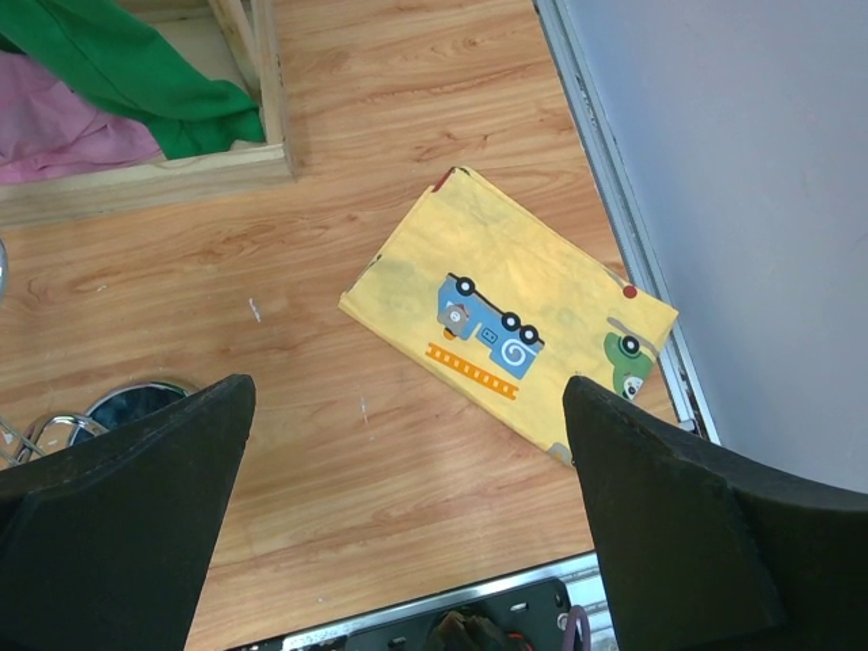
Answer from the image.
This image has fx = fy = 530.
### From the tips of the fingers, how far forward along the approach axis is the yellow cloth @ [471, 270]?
0.297 m

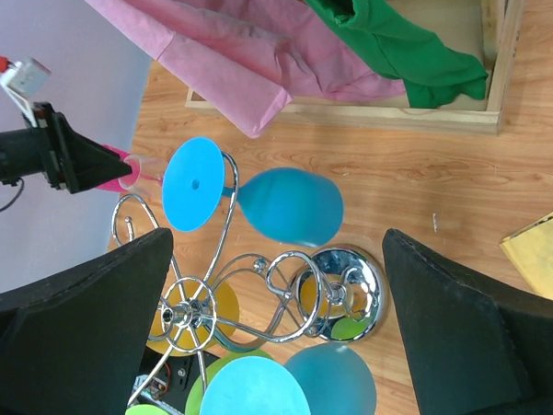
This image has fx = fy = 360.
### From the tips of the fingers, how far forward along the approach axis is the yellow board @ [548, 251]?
0.135 m

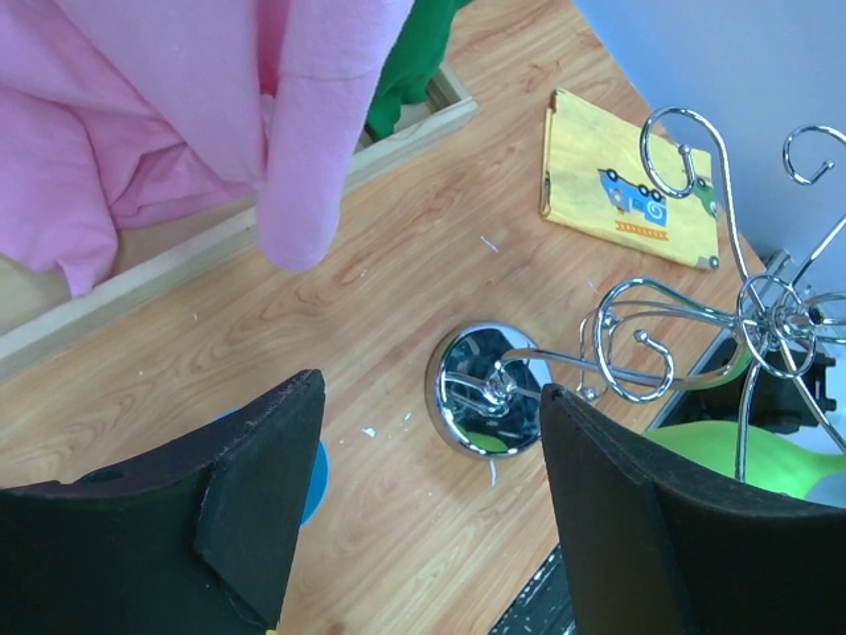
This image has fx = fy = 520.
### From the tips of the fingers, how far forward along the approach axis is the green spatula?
0.056 m

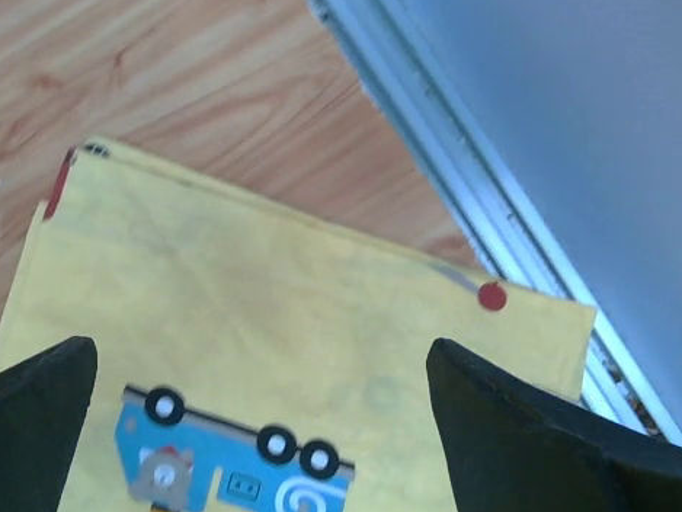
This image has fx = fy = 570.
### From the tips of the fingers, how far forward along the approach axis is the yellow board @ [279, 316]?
0.083 m

